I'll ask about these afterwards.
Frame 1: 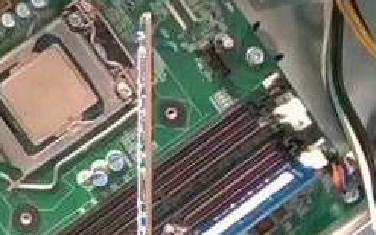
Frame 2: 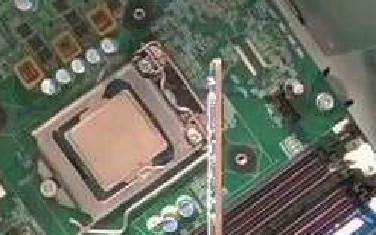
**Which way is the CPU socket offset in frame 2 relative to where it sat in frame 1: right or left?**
right

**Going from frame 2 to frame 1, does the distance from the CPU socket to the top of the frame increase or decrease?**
decrease

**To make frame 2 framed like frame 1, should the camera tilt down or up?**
down

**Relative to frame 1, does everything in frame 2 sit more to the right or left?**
right

